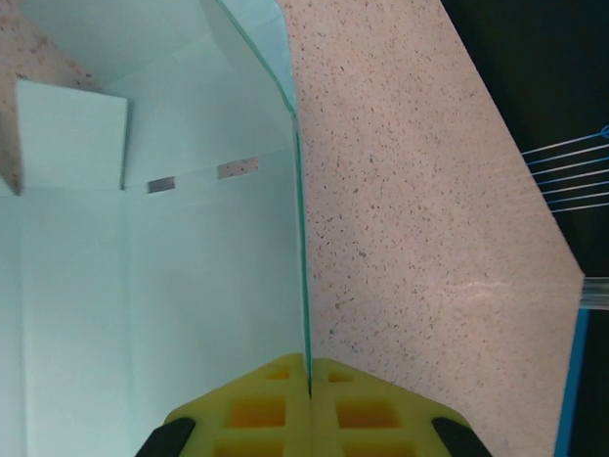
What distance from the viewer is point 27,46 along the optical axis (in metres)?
0.17

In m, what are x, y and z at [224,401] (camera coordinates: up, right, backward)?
(-0.032, -0.015, -0.069)

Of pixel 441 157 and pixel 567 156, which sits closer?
pixel 441 157

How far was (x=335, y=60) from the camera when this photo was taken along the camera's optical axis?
11.21 inches

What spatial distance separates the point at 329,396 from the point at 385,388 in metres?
0.01

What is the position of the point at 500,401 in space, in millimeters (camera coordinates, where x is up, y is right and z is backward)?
(-176, 199, -383)

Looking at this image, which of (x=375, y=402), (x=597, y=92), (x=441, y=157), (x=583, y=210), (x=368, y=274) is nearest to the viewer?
(x=375, y=402)

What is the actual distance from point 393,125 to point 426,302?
0.498ft

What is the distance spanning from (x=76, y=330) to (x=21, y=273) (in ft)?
0.10

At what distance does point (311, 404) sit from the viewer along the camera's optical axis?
0.07m

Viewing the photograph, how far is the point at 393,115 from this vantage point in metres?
0.32

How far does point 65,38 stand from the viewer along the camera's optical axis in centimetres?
17.3

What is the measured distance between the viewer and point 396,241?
12.08 inches

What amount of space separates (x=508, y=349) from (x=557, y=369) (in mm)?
140

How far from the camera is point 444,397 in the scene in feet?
1.07

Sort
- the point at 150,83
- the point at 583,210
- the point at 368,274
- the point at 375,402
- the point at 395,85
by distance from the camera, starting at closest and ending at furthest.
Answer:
1. the point at 375,402
2. the point at 150,83
3. the point at 368,274
4. the point at 395,85
5. the point at 583,210

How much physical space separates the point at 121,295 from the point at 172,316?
0.093 feet

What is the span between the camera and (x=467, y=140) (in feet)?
1.29

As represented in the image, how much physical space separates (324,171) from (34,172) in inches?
6.56

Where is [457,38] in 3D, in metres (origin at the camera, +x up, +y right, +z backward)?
(0.201, 0.163, -0.405)

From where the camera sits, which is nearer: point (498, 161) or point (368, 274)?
point (368, 274)

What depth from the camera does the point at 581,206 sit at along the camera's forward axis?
1.703 feet

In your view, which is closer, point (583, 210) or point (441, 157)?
point (441, 157)
